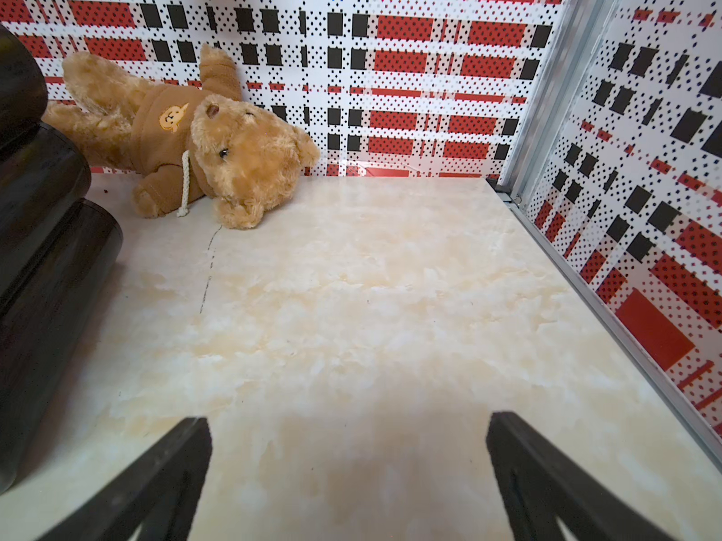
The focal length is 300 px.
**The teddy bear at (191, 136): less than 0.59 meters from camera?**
yes

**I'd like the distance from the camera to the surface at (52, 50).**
0.358 meters

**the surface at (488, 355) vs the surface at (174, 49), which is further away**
the surface at (174, 49)

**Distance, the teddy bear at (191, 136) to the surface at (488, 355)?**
0.349 meters

